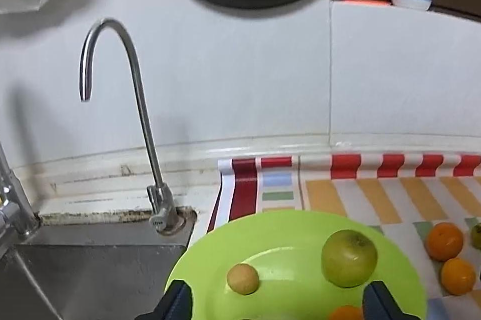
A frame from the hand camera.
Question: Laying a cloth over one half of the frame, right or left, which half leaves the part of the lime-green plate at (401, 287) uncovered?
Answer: Left.

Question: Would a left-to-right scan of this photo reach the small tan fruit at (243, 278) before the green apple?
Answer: Yes.

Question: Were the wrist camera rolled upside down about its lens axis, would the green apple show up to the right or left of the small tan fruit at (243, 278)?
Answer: Left.

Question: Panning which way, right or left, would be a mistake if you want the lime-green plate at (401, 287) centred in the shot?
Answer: Left.

